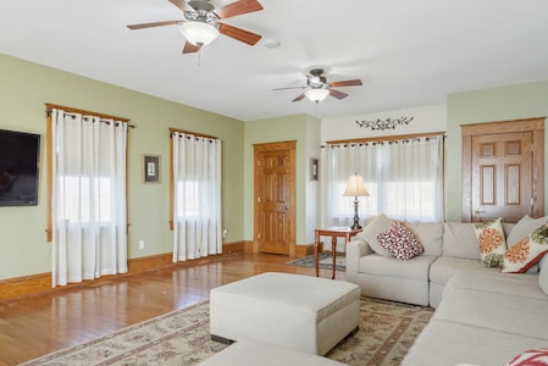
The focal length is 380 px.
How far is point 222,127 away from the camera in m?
7.06

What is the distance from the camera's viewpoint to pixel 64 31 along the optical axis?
3361 millimetres

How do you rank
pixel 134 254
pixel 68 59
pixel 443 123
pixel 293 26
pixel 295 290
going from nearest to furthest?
pixel 295 290 < pixel 293 26 < pixel 68 59 < pixel 134 254 < pixel 443 123

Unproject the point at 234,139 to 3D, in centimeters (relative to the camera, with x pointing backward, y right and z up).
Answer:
(-737, -79, 85)

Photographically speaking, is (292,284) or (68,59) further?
(68,59)

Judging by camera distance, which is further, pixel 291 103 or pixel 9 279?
pixel 291 103

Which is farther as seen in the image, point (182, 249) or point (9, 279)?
point (182, 249)

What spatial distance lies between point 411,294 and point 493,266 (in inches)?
31.4

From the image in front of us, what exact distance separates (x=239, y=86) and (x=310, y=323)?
3.63m

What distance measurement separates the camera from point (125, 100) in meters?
5.22

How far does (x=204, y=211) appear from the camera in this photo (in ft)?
21.3

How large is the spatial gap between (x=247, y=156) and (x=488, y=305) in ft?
18.4

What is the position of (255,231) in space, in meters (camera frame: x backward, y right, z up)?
(-7.38, -0.38, -0.95)

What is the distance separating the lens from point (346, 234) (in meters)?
4.70

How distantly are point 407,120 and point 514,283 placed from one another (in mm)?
4102

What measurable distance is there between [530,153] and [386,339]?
12.3 feet

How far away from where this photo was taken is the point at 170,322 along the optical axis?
3.23 meters

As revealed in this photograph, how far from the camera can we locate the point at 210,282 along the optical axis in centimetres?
474

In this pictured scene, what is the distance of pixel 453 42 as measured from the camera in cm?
384

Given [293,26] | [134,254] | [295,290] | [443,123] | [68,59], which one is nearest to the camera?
[295,290]

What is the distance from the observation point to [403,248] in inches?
163

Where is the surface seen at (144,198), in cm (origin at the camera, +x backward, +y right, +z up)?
(-549, -194, -23)

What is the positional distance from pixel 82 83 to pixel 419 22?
3.94 m
